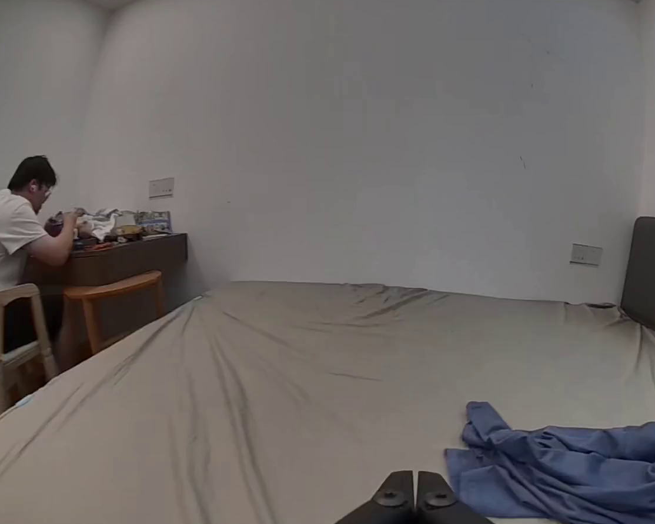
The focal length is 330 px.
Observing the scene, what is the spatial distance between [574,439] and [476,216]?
118.7cm

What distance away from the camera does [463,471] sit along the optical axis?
37.7 cm

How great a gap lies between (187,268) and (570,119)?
2.039 m

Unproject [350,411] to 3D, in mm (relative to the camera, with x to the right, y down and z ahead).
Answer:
(33, 265, 558)

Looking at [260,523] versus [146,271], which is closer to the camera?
[260,523]

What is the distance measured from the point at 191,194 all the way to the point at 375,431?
1561 mm

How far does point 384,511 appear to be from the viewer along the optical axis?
0.070 m

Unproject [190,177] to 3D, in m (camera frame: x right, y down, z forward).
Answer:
(-0.724, -0.448, 1.672)

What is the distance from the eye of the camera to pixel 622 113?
113.0cm

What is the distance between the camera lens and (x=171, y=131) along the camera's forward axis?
166.5 centimetres

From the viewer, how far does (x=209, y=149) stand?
162.8 centimetres

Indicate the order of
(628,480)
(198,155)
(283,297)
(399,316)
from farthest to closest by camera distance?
(198,155), (283,297), (399,316), (628,480)

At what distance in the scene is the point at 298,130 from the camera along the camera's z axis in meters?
1.518

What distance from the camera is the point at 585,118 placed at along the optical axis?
119.3 centimetres

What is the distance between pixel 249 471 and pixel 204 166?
154.9 cm

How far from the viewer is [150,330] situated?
38.80 inches

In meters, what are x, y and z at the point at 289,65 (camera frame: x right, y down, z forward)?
(-0.234, -0.949, 1.487)

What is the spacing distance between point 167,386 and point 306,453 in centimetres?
37.5

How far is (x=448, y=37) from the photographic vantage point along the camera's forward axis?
4.283ft

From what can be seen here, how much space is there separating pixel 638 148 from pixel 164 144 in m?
2.442

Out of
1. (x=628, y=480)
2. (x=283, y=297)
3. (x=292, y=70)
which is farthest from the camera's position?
(x=292, y=70)

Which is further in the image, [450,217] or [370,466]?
[450,217]
